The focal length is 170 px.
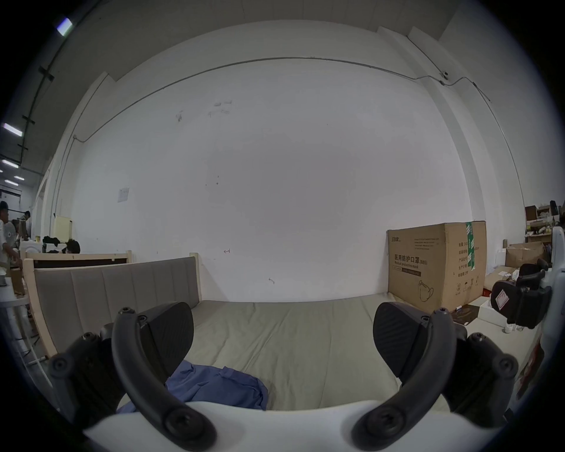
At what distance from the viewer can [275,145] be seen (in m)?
1.277

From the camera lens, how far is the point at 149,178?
1315mm

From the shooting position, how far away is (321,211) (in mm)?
1216

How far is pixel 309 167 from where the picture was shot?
1249 mm

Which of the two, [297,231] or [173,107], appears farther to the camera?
[173,107]

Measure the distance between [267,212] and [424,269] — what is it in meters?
1.126

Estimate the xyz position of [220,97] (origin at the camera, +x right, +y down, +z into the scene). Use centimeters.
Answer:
(-66.4, -139.1, 136.3)

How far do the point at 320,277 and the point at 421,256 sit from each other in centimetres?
71.0

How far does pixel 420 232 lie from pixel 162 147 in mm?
2330

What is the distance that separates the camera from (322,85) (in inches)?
51.91

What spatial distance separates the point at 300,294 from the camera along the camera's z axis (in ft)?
3.818

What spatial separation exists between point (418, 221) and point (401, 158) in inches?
23.52

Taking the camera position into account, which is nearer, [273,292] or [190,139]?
[273,292]

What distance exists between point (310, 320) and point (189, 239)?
1084 millimetres

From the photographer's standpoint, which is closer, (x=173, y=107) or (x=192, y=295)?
(x=192, y=295)

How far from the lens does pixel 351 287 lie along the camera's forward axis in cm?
115.1

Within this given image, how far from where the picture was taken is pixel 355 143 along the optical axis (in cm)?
124.9

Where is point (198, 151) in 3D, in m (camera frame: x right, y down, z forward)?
(-0.767, -0.692, 1.307)

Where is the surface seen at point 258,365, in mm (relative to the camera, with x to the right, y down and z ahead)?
(-85, 493, 460)

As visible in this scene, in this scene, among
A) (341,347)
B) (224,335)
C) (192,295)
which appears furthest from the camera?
(192,295)

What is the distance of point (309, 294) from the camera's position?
45.72 inches

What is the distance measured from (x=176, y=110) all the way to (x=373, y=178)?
2222 millimetres

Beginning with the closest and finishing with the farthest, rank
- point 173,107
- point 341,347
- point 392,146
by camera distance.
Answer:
point 341,347 < point 392,146 < point 173,107
